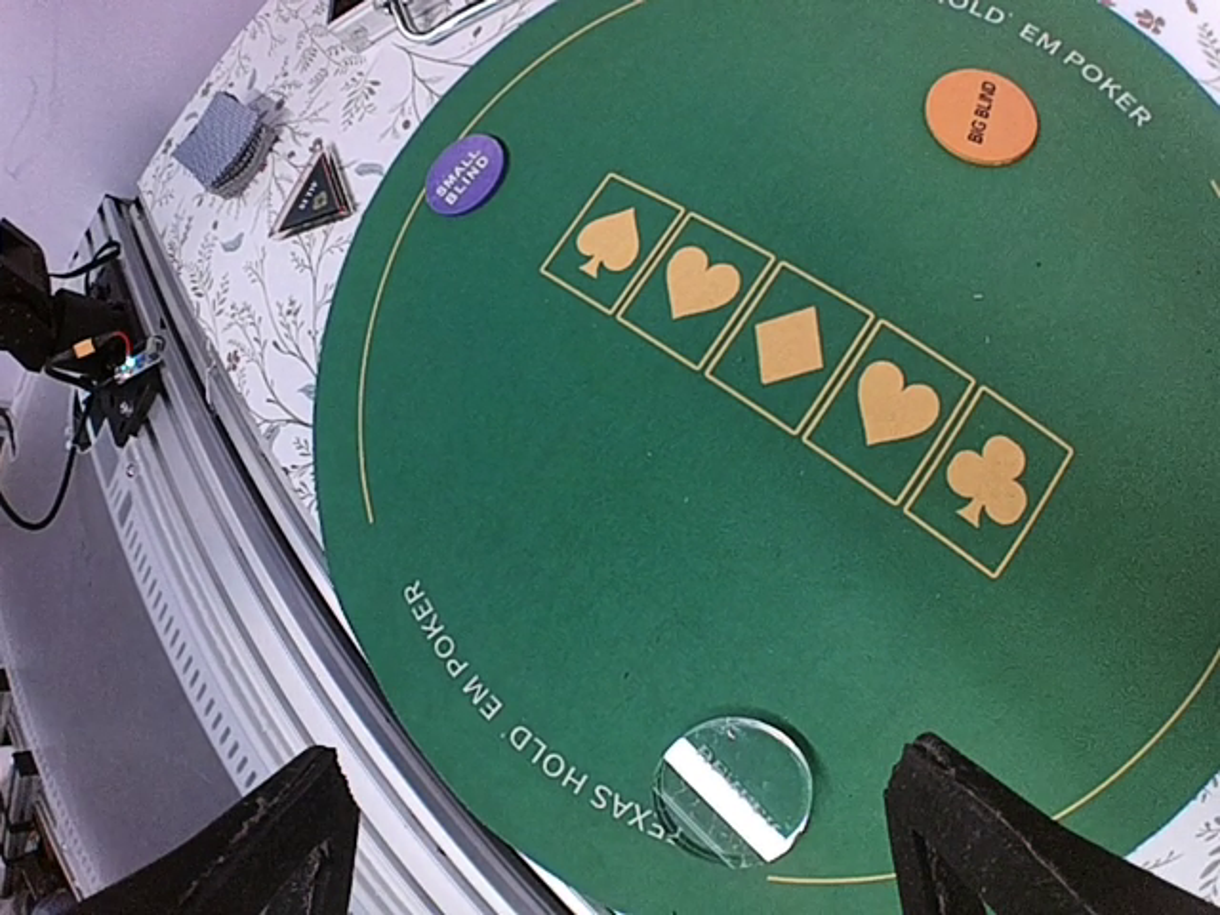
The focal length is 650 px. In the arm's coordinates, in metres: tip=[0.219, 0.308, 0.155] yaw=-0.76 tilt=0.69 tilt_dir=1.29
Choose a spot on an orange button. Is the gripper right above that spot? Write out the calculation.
Orange button: at (980, 115)
Going straight down, the gripper lands at: (762, 655)
Error right in the picture ≈ 0.111 m
Error up in the picture ≈ 0.207 m
Picture right, in the arm's axes = (cos(yaw), sin(yaw)) = (cos(-0.76), sin(-0.76)) = (0.725, -0.689)
Picture up, in the arm's axes = (-sin(yaw), cos(yaw)) = (0.689, 0.725)
Move = error right × picture right + error up × picture up = 0.111 × (0.725, -0.689) + 0.207 × (0.689, 0.725) = (0.223, 0.074) m
Target = tip + move = (0.219, 0.308) + (0.223, 0.074) = (0.442, 0.382) m
Length of the move = √(0.223² + 0.074²) = 0.235 m
Lined up (within 0.02 m)? 0.235 ≥ 0.02, so no
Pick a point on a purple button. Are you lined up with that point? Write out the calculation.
Purple button: at (467, 172)
Going straight down, the gripper lands at: (762, 655)
Error right in the picture ≈ -0.128 m
Error up in the picture ≈ 0.226 m
Picture right, in the arm's axes = (cos(yaw), sin(yaw)) = (cos(-0.76), sin(-0.76)) = (0.725, -0.689)
Picture up, in the arm's axes = (-sin(yaw), cos(yaw)) = (0.689, 0.725)
Move = error right × picture right + error up × picture up = -0.128 × (0.725, -0.689) + 0.226 × (0.689, 0.725) = (0.063, 0.252) m
Target = tip + move = (0.219, 0.308) + (0.063, 0.252) = (0.282, 0.560) m
Length of the move = √(0.063² + 0.252²) = 0.260 m
Lined up (within 0.02 m)? 0.260 ≥ 0.02, so no
